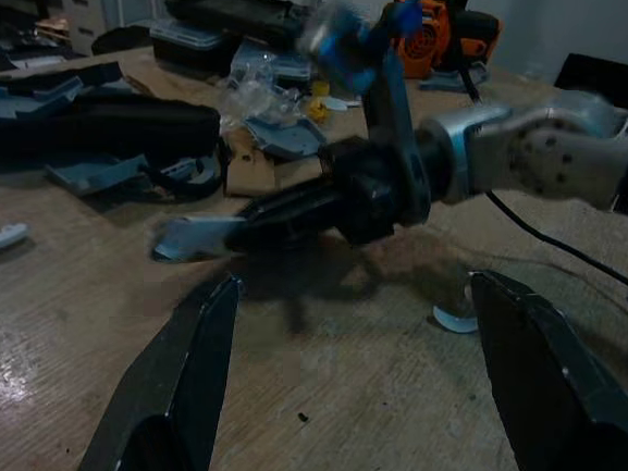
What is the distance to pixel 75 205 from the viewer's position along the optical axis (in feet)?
1.122

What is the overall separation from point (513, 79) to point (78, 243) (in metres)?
0.708

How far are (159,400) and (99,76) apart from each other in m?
0.452

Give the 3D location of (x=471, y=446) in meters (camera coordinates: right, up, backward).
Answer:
(0.080, -0.108, -0.225)

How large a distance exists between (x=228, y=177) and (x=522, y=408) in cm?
32.9

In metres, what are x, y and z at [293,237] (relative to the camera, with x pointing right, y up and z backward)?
(-0.013, -0.001, -0.279)

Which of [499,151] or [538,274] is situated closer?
[499,151]

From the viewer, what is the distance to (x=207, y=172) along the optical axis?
1.239 feet

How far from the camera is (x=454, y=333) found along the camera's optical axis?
0.926 ft

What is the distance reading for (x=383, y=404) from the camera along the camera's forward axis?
23.9 centimetres

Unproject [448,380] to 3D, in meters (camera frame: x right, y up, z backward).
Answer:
(0.078, -0.083, -0.254)

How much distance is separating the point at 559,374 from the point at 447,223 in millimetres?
313

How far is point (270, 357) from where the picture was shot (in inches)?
10.04

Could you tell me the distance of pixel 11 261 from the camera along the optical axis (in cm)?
29.0

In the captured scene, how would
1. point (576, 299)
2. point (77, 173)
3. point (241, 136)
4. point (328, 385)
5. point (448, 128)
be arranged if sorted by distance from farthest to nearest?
point (241, 136), point (77, 173), point (576, 299), point (448, 128), point (328, 385)

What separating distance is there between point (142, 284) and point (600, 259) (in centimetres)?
35.4

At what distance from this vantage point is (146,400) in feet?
0.224

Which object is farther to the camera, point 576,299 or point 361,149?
point 576,299

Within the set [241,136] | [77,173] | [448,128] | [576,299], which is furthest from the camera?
[241,136]

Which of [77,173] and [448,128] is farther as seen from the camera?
[77,173]

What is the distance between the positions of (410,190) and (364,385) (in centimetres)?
11.9

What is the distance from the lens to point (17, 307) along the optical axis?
0.262 meters

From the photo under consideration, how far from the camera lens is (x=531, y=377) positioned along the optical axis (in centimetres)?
7.9
